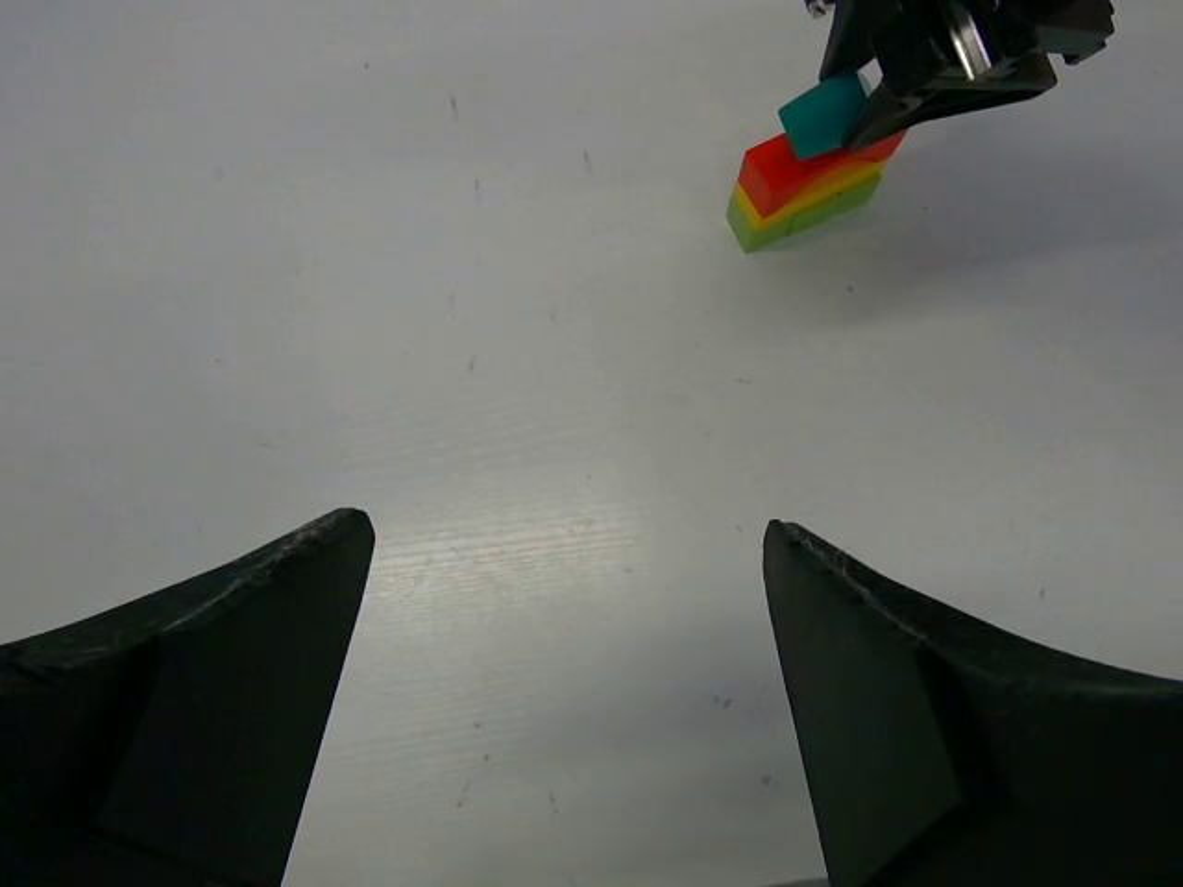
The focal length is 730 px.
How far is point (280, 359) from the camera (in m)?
0.394
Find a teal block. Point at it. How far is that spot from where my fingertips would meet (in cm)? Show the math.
Where the fingertips would meet: at (561, 531), depth ~ 14.9 cm
Teal block: at (819, 119), depth ~ 31.3 cm
Ahead = object depth - fingertip depth = 31.3 - 14.9 = 16.4 cm
Right of the fingertips ~ 10.5 cm
Down from the fingertips ~ -16.0 cm
Distance = sqrt(ahead**2 + right**2 + down**2) = sqrt(16.4**2 + 10.5**2 + (-16.0)**2) = 25.2 cm
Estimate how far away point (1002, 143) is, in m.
0.400
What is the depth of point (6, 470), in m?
0.388
